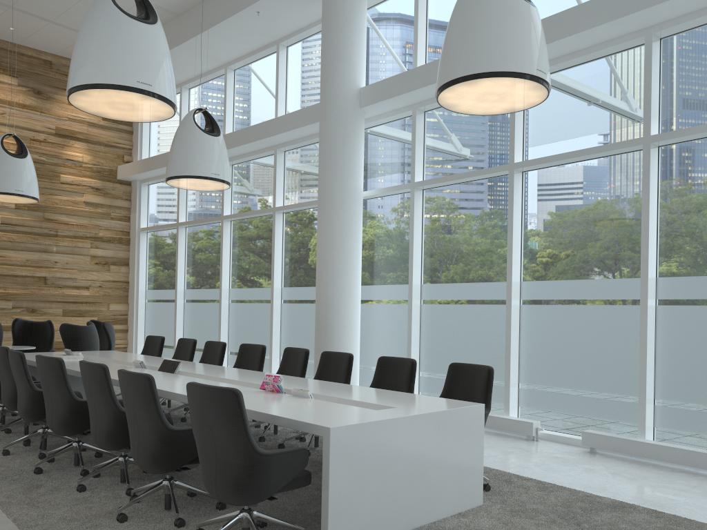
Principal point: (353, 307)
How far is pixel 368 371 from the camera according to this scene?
924cm

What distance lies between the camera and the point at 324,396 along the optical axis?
15.4ft

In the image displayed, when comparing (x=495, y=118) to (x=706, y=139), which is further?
(x=495, y=118)

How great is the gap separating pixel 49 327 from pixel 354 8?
25.3ft

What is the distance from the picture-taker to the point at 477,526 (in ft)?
13.0

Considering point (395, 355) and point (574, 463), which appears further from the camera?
point (395, 355)

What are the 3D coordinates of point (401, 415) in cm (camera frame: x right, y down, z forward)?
(30, 68, 386)

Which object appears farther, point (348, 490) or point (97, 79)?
point (97, 79)

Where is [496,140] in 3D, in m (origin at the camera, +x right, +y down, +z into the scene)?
(1.78, -2.09, 7.66)

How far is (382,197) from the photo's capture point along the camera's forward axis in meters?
9.12

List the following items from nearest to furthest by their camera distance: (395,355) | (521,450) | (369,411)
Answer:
(369,411) < (521,450) < (395,355)

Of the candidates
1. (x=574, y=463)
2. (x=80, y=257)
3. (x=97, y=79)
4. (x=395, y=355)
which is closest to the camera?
(x=97, y=79)

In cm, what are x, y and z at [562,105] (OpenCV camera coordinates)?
(238, -230, 698)

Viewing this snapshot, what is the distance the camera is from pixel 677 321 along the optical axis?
5.98 m

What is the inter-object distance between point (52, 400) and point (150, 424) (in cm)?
170

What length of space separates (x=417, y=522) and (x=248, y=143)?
8.26 meters

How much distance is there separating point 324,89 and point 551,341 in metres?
4.73

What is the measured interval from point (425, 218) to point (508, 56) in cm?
416

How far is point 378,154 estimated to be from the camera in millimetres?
9204

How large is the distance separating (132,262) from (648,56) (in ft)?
37.1

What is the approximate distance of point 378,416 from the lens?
3792mm

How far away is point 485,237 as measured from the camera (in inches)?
305

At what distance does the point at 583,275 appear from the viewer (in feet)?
22.1
